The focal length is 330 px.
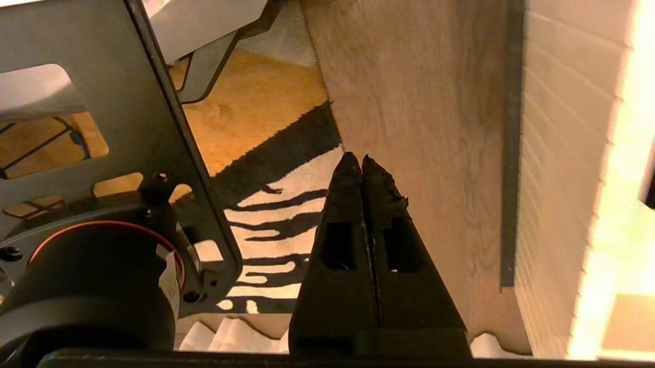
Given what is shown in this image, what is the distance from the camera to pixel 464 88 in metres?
0.530

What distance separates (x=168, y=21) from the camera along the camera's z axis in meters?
0.322

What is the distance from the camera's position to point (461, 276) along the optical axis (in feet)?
2.436

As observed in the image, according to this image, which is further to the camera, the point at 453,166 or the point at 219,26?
the point at 453,166

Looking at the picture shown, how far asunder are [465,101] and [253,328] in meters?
0.898

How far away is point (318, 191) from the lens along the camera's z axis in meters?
0.693

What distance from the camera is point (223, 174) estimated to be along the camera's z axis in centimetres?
72.0

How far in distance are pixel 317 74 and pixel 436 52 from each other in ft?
0.639

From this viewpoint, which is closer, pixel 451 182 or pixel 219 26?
pixel 219 26

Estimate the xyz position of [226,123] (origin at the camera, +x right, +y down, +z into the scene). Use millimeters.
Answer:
(-199, -123, 649)

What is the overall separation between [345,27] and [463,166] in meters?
0.319

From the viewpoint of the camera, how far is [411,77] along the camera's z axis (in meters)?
0.537

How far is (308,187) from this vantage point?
69.3 centimetres

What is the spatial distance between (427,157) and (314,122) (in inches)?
8.49

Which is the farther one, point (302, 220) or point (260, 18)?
point (302, 220)

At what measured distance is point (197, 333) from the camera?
1.066 metres

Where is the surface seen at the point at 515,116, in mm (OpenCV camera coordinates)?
(305, -115, 536)
